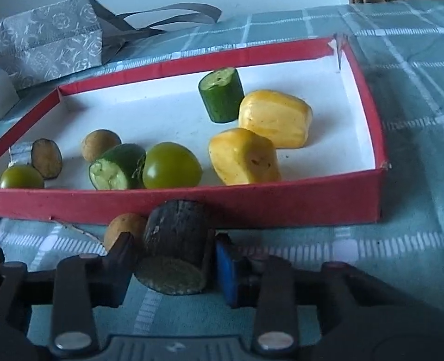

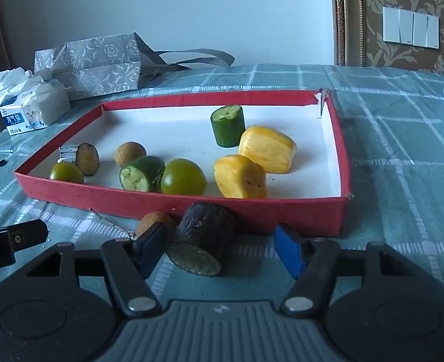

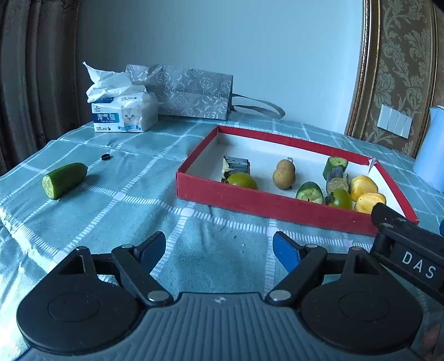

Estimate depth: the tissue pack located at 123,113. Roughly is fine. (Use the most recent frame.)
369 mm
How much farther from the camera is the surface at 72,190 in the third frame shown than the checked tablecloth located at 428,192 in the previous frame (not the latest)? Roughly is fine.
41 mm
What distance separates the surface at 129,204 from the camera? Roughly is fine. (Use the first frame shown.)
177 mm
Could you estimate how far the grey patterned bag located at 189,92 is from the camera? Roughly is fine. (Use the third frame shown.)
472 mm
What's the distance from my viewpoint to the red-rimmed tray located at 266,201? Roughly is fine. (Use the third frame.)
199 mm
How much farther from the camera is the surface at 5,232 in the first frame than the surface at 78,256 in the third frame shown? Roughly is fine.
142 mm
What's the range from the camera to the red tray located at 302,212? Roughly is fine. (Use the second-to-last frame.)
154 mm
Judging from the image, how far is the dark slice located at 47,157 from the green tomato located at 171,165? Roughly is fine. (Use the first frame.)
124 mm
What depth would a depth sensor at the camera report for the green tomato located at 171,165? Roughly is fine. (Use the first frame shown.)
196 mm
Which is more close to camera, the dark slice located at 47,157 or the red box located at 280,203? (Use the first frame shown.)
The red box
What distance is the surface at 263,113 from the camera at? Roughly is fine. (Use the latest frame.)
578 mm
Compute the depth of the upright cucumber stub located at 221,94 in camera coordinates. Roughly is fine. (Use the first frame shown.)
251 mm
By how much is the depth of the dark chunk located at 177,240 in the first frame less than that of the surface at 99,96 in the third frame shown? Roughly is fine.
232 mm
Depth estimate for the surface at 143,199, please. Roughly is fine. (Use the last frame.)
222 mm
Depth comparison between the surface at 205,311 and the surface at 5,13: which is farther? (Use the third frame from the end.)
The surface at 5,13
